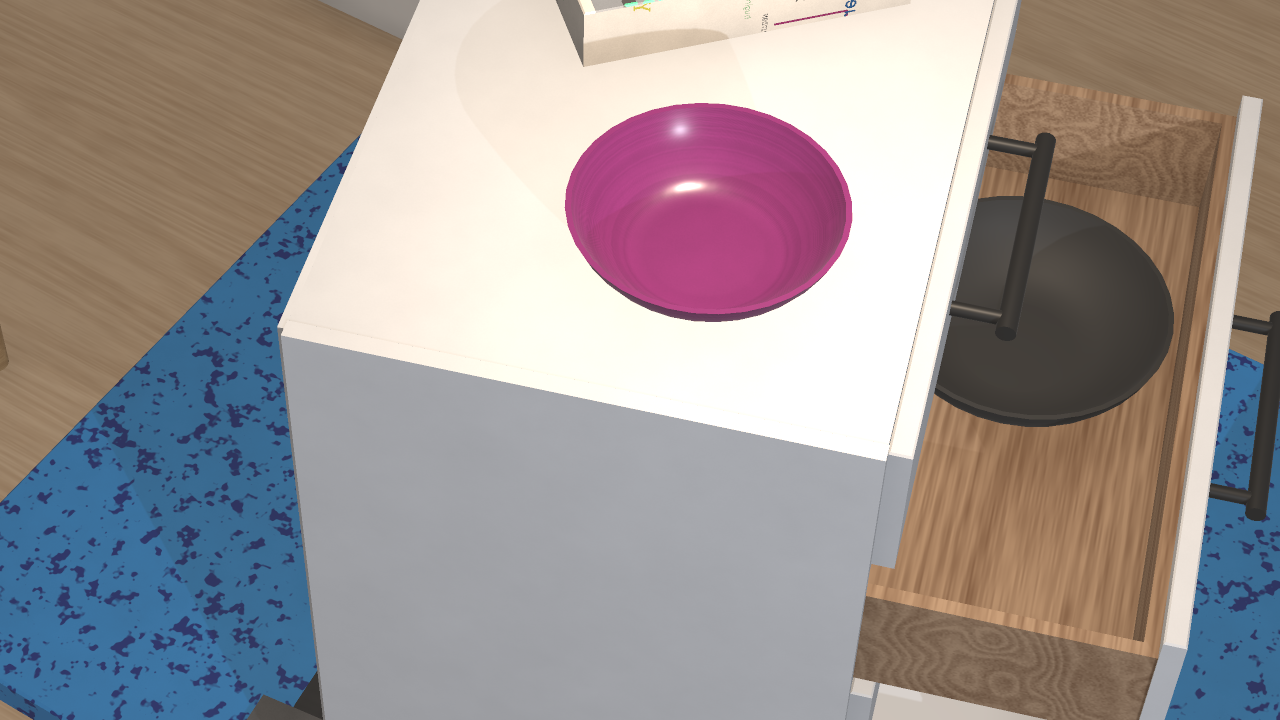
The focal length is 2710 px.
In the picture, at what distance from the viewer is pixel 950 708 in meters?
1.649

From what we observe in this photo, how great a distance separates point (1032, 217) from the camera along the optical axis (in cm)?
142.2

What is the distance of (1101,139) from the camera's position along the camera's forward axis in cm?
161.7

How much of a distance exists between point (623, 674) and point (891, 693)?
0.271m

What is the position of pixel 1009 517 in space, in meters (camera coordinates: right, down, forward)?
(0.203, 0.086, 1.486)

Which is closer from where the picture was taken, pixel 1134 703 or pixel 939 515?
pixel 1134 703

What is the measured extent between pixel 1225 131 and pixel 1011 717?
37.5 cm

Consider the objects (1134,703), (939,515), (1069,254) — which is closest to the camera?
(1134,703)

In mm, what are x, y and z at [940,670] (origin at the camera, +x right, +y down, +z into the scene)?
(155, 160, 1396)

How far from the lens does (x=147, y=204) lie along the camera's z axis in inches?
122.76

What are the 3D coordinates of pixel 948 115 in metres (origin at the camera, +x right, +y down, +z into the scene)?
(0.159, -0.126, 1.397)

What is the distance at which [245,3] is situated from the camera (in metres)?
3.337

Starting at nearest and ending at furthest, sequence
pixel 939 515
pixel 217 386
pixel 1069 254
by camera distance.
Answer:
pixel 939 515, pixel 1069 254, pixel 217 386

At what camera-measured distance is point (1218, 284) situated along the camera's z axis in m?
1.481

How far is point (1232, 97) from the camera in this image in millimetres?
3278

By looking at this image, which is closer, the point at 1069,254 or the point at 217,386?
the point at 1069,254

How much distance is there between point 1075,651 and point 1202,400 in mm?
164

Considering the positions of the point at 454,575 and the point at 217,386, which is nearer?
the point at 454,575

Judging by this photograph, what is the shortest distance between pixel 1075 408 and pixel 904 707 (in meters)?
0.239

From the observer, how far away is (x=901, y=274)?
132.6 cm

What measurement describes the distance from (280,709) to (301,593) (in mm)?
95

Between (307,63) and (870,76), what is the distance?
1.942m

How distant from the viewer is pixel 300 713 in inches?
69.50
